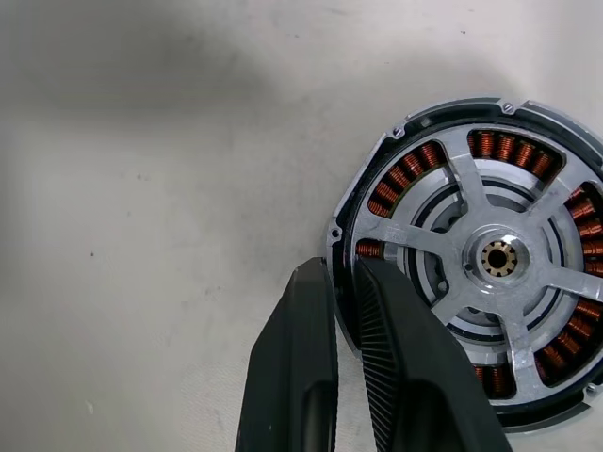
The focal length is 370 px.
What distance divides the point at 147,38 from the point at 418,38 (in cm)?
9.3

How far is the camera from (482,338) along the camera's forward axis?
0.10 m

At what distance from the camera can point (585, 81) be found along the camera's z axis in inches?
5.28

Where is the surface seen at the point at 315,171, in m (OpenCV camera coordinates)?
(0.006, -0.018, 0.123)

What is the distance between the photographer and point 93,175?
11.6 cm

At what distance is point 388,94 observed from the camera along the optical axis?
12.7 centimetres

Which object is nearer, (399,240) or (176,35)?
(399,240)

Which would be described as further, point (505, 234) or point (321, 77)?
point (321, 77)

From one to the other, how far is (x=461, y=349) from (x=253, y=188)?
7.9cm

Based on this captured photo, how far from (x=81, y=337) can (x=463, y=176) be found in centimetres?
12.0

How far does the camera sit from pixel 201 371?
116 mm

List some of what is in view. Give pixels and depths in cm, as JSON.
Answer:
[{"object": "motor housing", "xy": [406, 172], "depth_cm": 10.1}, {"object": "spoked rotor", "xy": [497, 257], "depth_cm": 9.2}]

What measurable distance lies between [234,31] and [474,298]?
111mm

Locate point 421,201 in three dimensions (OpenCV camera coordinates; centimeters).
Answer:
(3.3, -0.7, 9.8)

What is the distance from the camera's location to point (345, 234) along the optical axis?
10.3 cm

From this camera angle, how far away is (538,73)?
0.13 meters

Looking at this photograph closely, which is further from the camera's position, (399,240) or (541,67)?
(541,67)

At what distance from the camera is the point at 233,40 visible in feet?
0.40
